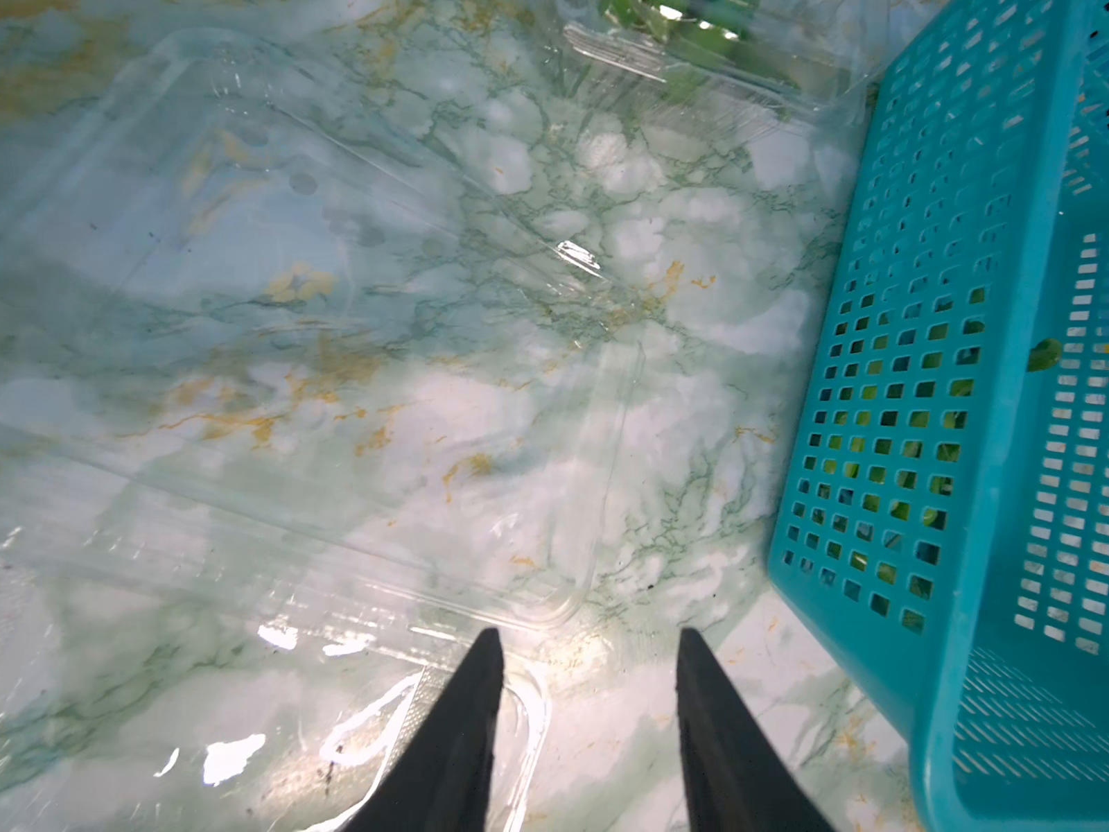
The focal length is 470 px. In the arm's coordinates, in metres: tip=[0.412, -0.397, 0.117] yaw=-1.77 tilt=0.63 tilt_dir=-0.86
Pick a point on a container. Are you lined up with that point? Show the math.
Container: pixel (260, 385)
Spot straight below the gripper: (481, 534)
Offset right in the picture ≈ -0.073 m
Offset up in the picture ≈ 0.054 m
Picture right, in the arm's axes = (cos(yaw), sin(yaw)) = (cos(-1.77), sin(-1.77)) = (-0.198, -0.980)
Picture up, in the arm's axes = (-sin(yaw), cos(yaw)) = (0.980, -0.198)
Move = offset right * picture right + offset up * picture up = -0.073 * (-0.198, -0.980) + 0.054 * (0.980, -0.198) = (0.067, 0.061) m
New position = tip + move = (0.412, -0.397) + (0.067, 0.061) = (0.479, -0.336) m
Length of the move = sqrt(0.067^2 + 0.061^2) = 0.091 m
Lined up (within 0.02 m)? 0.091 >= 0.02, so no
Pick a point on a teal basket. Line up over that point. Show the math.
Teal basket: pixel (971, 532)
Spot straight below the gripper: (481, 534)
Offset right in the picture ≈ 0.120 m
Offset up in the picture ≈ 0.012 m
Picture right, in the arm's axes = (cos(yaw), sin(yaw)) = (cos(-1.77), sin(-1.77)) = (-0.198, -0.980)
Picture up, in the arm's axes = (-sin(yaw), cos(yaw)) = (0.980, -0.198)
Move = offset right * picture right + offset up * picture up = 0.120 * (-0.198, -0.980) + 0.012 * (0.980, -0.198) = (-0.012, -0.120) m
New position = tip + move = (0.412, -0.397) + (-0.012, -0.120) = (0.400, -0.517) m
Length of the move = sqrt((-0.012)^2 + (-0.120)^2) = 0.121 m
Lined up already (within 0.02 m)? 0.121 >= 0.02, so no
